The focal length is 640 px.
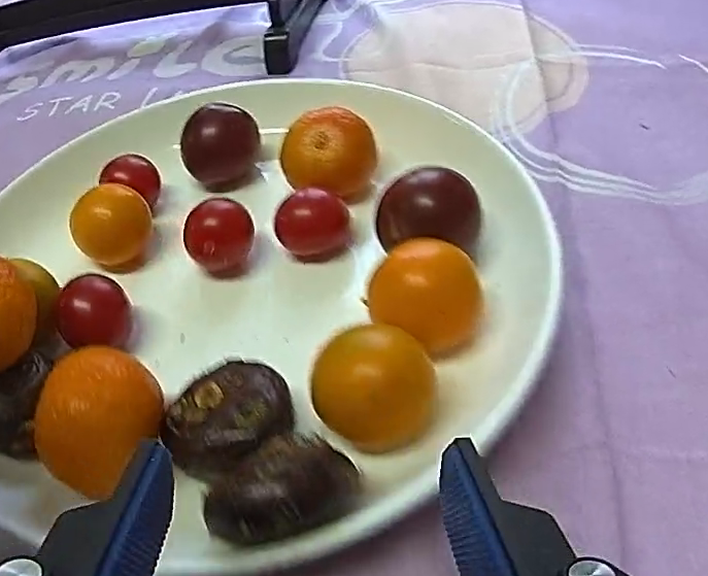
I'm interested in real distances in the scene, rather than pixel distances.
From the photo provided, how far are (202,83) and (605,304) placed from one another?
288 millimetres

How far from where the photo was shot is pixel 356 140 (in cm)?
27.0

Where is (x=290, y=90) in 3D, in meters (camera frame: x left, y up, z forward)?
(0.032, 0.102, 0.316)

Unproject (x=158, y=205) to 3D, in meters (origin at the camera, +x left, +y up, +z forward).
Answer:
(0.095, 0.041, 0.299)

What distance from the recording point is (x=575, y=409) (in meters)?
0.202

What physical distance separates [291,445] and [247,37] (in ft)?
1.221

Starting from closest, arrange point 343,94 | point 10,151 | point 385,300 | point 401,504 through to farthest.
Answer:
point 401,504
point 385,300
point 343,94
point 10,151

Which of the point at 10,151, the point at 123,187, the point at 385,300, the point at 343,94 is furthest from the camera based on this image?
the point at 10,151

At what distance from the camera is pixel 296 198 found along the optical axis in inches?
9.94

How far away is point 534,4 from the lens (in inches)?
15.95

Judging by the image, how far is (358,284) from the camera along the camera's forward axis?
9.78 inches

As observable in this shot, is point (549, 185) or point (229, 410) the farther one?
point (549, 185)

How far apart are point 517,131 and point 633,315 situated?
12.6cm

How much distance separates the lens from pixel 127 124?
31.2 centimetres

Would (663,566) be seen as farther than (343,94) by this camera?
No

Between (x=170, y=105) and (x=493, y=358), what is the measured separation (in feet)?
0.714

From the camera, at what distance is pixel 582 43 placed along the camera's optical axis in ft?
1.188

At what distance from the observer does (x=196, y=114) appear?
0.290m

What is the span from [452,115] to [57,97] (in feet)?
0.969

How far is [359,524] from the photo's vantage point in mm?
149

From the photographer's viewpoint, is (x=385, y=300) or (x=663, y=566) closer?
(x=663, y=566)

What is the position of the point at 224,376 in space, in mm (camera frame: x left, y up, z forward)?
(40, -28, 194)

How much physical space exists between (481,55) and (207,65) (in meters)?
0.186
